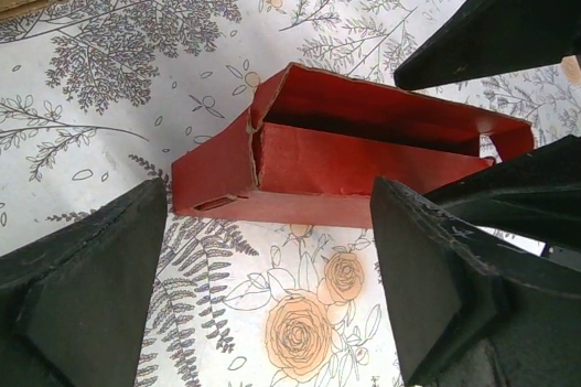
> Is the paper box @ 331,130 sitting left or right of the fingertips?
right
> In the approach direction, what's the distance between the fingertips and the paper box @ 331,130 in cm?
4.1
